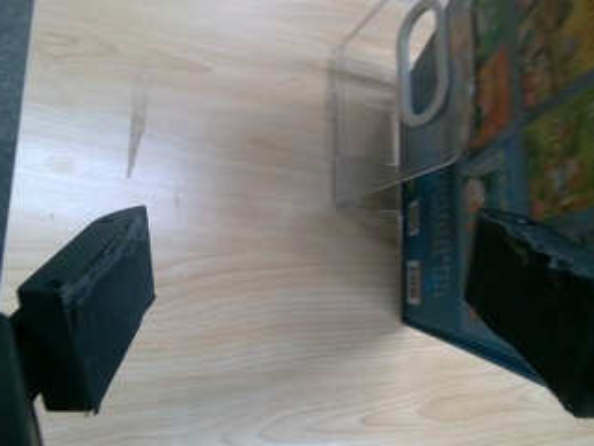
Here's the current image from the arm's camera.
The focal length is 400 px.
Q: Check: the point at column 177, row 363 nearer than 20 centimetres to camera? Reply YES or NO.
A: NO
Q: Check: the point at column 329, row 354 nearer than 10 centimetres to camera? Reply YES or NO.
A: NO
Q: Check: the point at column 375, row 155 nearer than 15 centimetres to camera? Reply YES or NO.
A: NO
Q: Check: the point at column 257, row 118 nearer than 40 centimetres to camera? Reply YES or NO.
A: YES
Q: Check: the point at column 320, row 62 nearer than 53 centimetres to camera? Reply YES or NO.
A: YES
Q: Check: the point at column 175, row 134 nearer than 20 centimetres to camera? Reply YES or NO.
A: NO
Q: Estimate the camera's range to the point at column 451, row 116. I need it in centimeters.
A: about 23.8 centimetres
